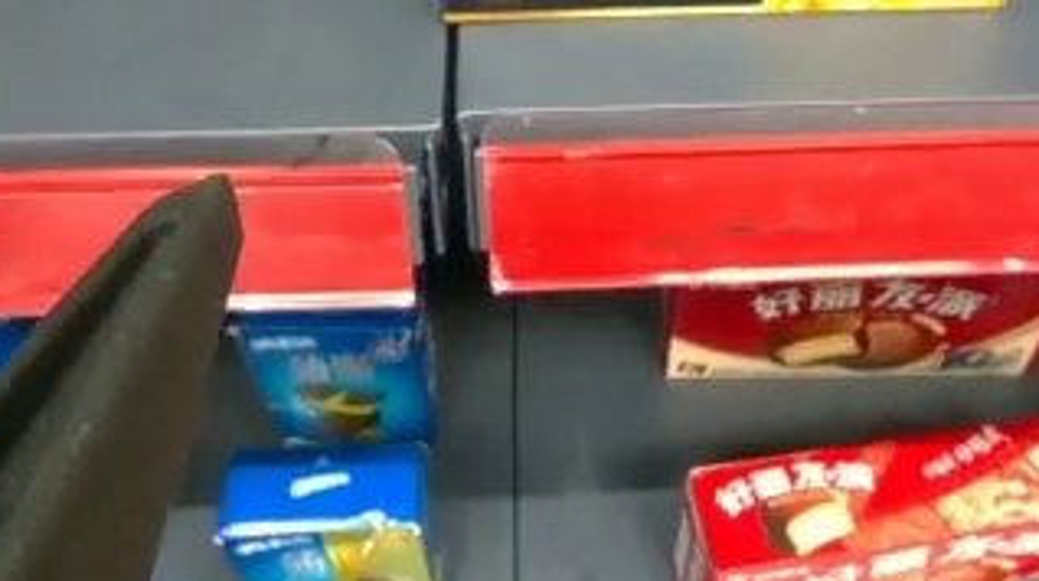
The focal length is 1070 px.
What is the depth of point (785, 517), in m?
0.483
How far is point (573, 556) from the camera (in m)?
0.576
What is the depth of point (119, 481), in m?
0.088
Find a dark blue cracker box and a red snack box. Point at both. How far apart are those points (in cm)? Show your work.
Dark blue cracker box: at (318, 536), depth ≈ 46.9 cm
Red snack box: at (981, 514), depth ≈ 48.2 cm
Gap in the image plane ≈ 29.8 cm
Depth gap = 48.2 - 46.9 = 1.3 cm
Straight-line distance = √(gap in the image plane² + depth gap²) = √(29.8² + 1.3²) = 29.8 cm
